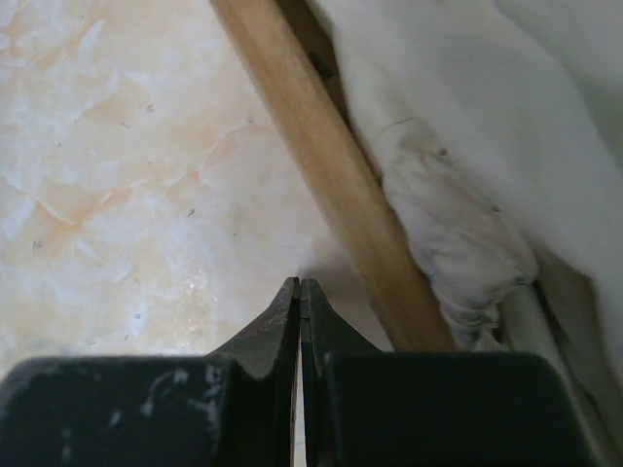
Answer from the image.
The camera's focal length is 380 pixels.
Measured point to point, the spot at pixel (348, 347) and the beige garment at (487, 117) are 0.078 metres apart.
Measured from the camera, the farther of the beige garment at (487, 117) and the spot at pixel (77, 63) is the spot at pixel (77, 63).
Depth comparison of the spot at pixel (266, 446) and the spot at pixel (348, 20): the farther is the spot at pixel (348, 20).
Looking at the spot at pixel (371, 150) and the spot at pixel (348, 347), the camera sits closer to the spot at pixel (348, 347).
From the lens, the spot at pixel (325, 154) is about 0.128 metres away.
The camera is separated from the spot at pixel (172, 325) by 0.165 metres.
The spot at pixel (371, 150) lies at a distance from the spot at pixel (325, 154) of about 0.015 metres.
